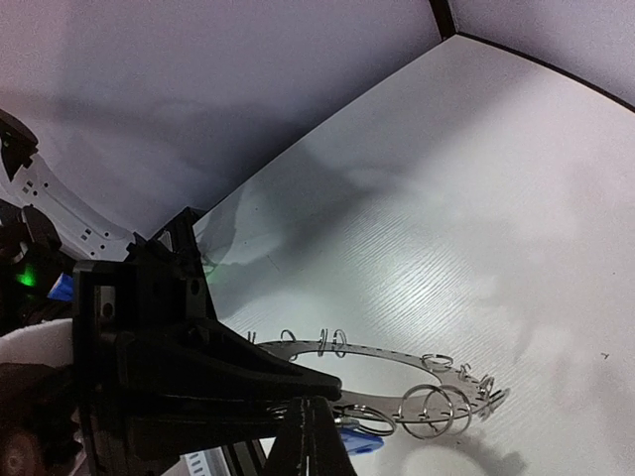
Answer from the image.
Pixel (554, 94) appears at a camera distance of 409 millimetres.
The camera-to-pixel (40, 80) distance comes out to 415 millimetres.
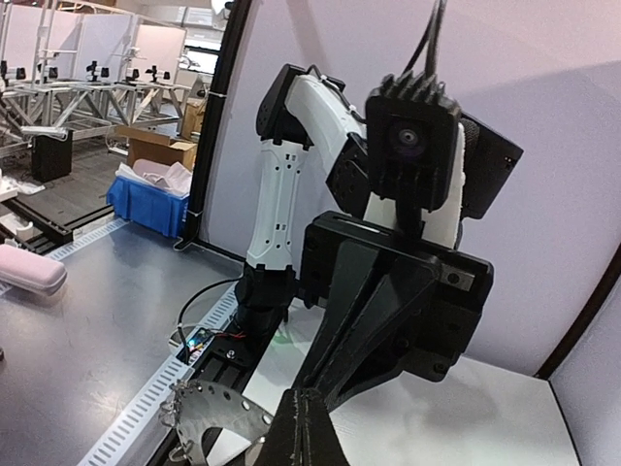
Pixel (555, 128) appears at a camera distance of 517 millimetres.
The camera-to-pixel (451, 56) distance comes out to 530 millimetres.
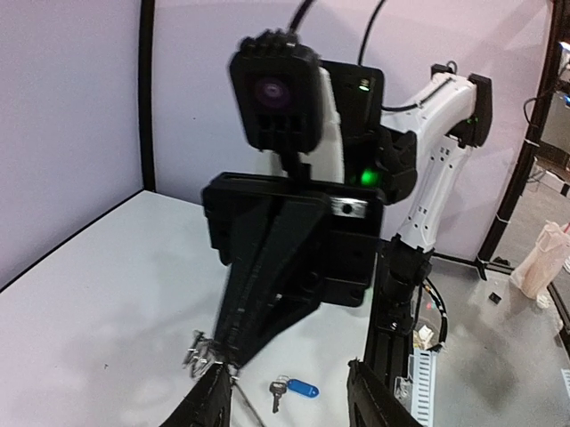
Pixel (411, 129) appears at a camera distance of 285 millimetres.
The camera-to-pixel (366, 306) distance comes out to 558 millimetres.
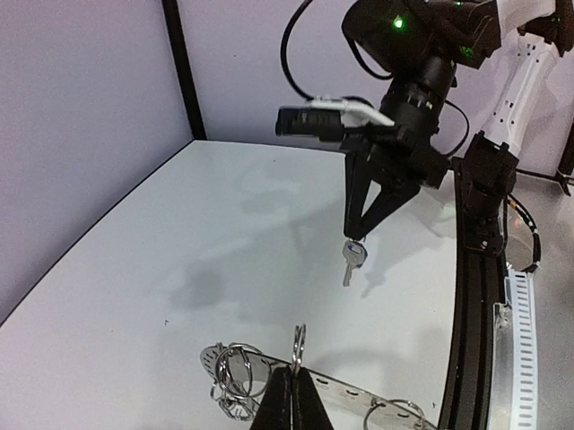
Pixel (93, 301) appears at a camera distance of 429 millimetres.
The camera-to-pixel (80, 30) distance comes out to 464 millimetres.
